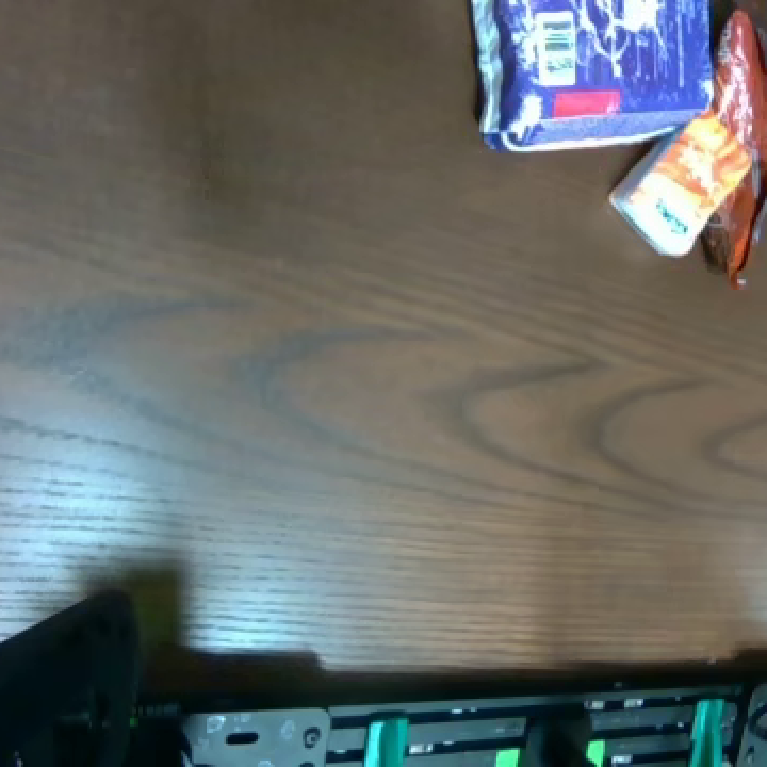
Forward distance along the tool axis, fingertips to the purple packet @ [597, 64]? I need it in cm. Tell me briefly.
Looks like 31.2 cm.
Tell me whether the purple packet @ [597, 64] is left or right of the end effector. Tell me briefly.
Right, judging by the image.
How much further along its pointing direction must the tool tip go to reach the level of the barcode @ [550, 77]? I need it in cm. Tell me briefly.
30.0 cm.
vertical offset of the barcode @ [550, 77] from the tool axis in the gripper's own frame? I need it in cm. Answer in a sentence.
Go 5.9 cm up.
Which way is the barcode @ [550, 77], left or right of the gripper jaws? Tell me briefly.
Right for the barcode @ [550, 77].
